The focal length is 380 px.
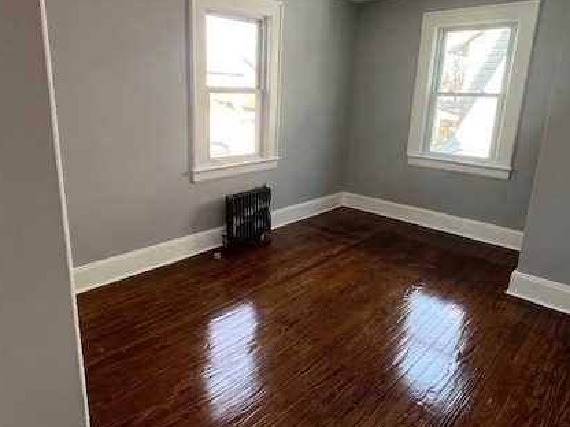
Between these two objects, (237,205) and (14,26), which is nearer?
(14,26)

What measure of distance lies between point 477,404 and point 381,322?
27.0 inches

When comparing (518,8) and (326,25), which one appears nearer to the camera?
(518,8)

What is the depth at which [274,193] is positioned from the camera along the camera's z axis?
12.8ft

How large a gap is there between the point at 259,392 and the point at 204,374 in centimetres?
30

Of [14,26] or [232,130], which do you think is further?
[232,130]

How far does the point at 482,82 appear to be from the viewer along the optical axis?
3578 millimetres

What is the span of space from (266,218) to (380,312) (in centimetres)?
147

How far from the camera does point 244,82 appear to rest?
11.0 feet

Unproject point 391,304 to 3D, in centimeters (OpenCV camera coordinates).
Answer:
(72, 61, 265)

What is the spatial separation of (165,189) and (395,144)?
262cm

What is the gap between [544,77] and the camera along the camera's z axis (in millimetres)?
3204

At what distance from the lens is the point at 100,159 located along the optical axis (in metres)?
2.49

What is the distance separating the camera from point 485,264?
3323mm

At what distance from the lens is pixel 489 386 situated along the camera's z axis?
1.98 metres

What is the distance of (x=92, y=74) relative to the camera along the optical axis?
2.31 m

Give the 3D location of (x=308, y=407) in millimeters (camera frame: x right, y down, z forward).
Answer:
(103, 879, 1776)

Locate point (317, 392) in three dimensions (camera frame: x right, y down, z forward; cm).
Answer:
(15, 85, 187)

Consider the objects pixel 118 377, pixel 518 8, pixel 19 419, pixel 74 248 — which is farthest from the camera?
pixel 518 8

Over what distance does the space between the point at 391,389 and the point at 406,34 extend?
3.45 metres

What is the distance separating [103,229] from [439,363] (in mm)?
2289

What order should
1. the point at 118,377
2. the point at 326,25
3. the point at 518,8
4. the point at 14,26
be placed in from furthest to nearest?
the point at 326,25, the point at 518,8, the point at 118,377, the point at 14,26

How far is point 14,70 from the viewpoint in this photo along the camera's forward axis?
63 cm
